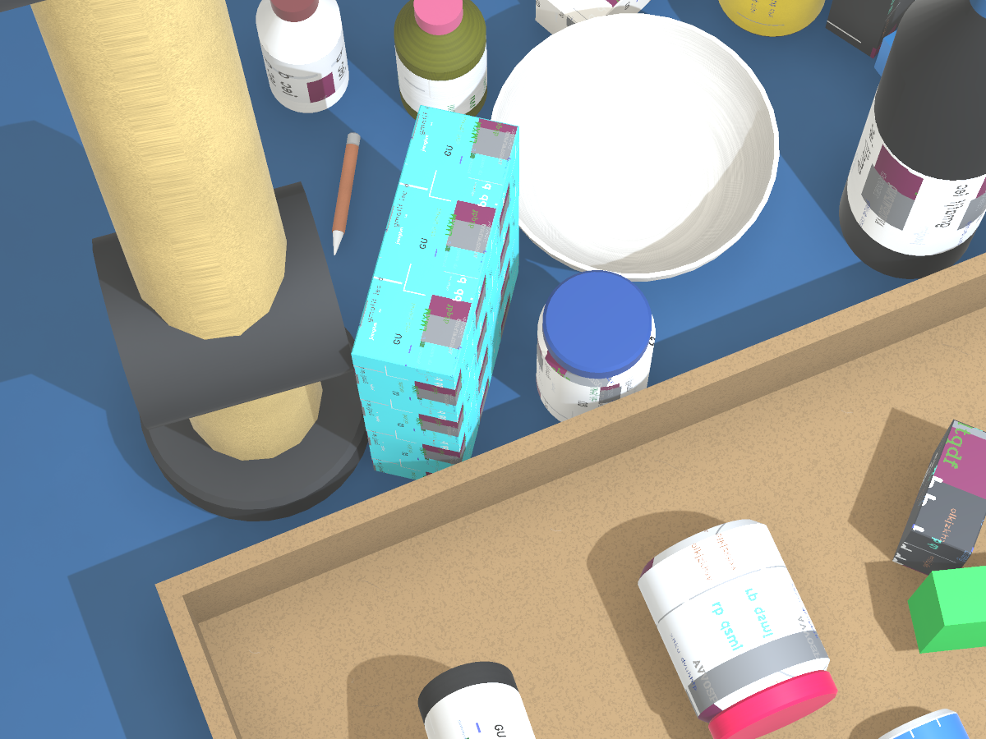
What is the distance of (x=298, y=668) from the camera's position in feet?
4.58

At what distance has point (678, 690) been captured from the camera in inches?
54.71

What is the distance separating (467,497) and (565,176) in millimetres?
239

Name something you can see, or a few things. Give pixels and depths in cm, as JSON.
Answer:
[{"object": "bowl", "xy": [638, 145], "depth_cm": 150.8}, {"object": "jar", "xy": [737, 631], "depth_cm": 131.6}]

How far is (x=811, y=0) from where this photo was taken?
1499 millimetres

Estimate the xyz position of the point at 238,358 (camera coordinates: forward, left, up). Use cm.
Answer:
(123.1, 13.6, 0.6)

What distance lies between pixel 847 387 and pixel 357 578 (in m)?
0.33

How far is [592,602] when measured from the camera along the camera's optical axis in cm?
140.8

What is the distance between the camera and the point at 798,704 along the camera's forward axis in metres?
1.31

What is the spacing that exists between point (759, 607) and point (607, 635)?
118mm

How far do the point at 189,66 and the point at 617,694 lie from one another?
0.53m

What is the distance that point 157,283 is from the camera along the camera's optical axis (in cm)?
117.9

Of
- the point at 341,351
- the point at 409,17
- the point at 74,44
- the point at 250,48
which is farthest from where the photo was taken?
the point at 250,48

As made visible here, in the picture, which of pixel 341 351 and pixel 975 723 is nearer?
pixel 341 351

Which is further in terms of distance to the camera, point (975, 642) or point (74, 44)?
point (975, 642)

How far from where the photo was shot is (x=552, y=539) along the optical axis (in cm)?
142.1

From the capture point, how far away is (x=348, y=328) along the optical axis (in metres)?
1.47

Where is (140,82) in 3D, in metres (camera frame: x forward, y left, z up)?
(1.020, 0.156, 0.127)
